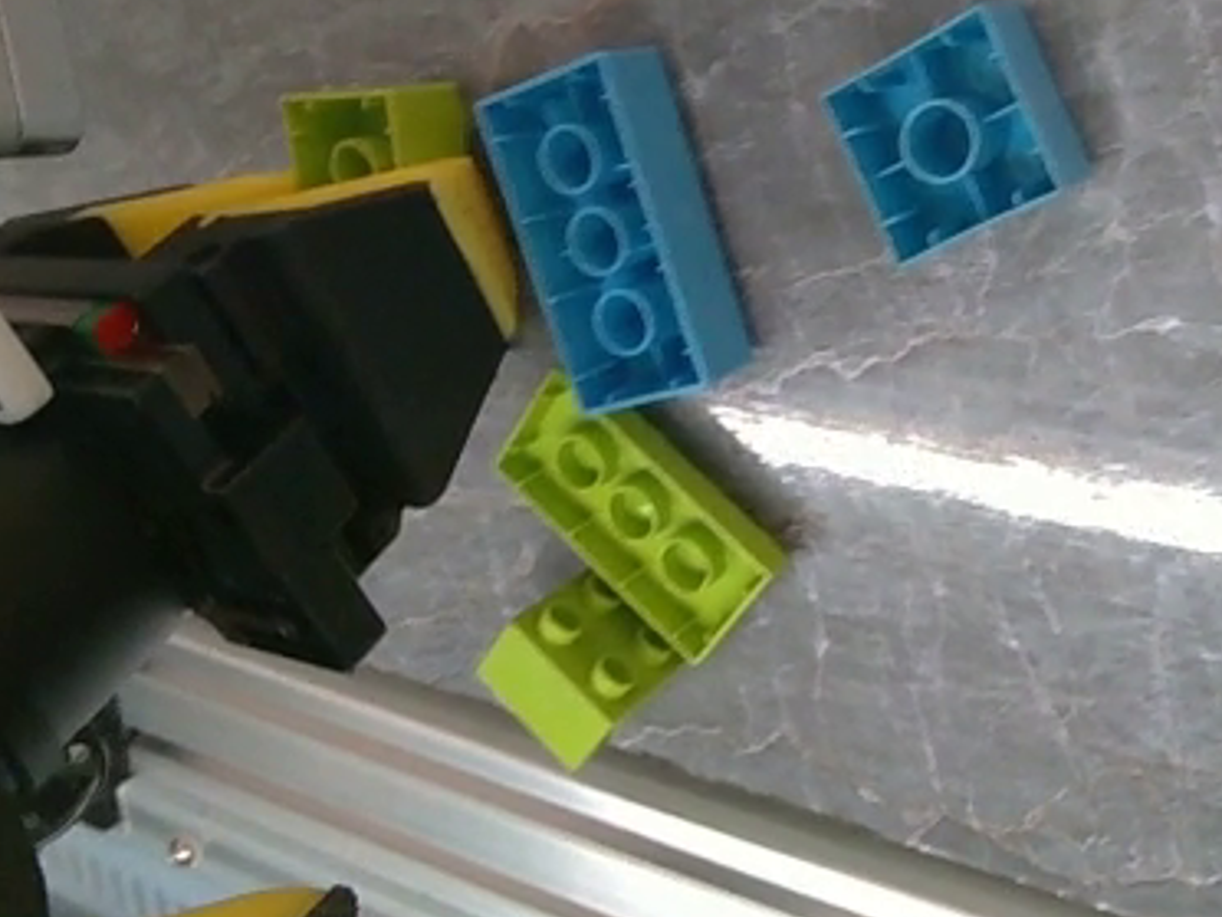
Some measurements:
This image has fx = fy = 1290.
Prompt: If the robot grabbed the long blue lego at (602, 231) when it meant to grab the square blue lego at (957, 129), did it err to the left or right?
Response: left

Prompt: When the long blue lego at (602, 231) is spotted after the square blue lego at (957, 129) during a straight side-to-side glance across the photo, toward which side, left or right, is the glance moving?
Response: left

